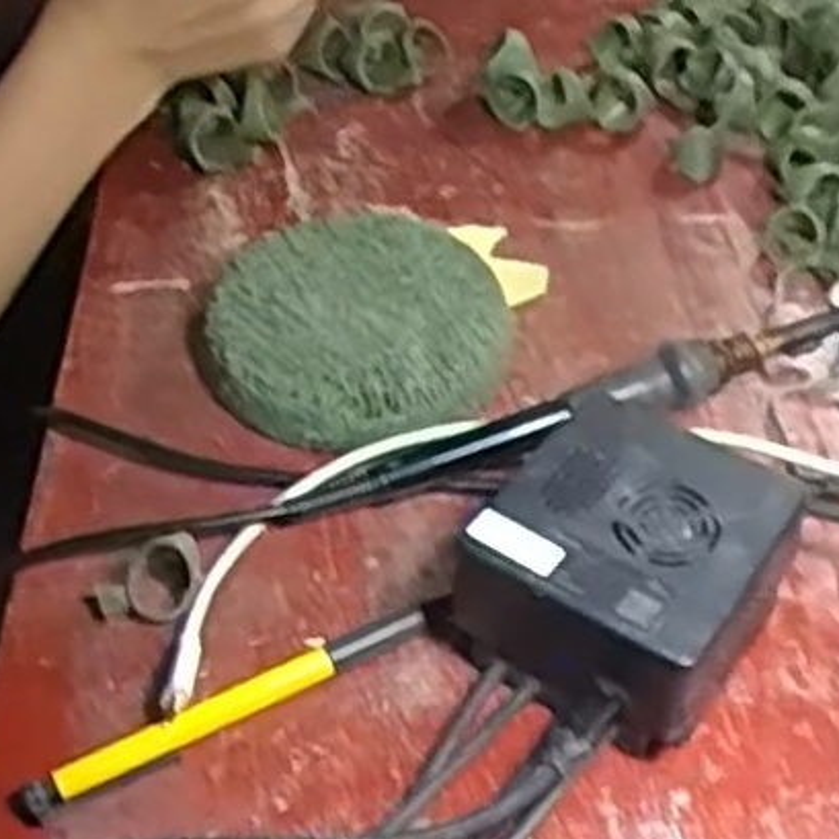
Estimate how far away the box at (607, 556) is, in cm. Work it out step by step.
Edges: (717, 446), (552, 695)
Physical size ≈ 8.6 cm
Size in the image = sqrt((717 - 552)^2 + (695 - 446)^2) = 299 px
Focal length ≈ 1380 px
Distance = focal length * physical size / size in the image = 1380 * 8.6 / 299 = 39.7 cm
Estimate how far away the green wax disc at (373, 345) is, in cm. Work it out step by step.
Edges: (193, 332), (514, 332)
Physical size ≈ 11.4 cm
Size in the image = 514 - 193 = 321 px
Distance = focal length * physical size / size in the image = 1380 * 11.4 / 321 = 49.0 cm
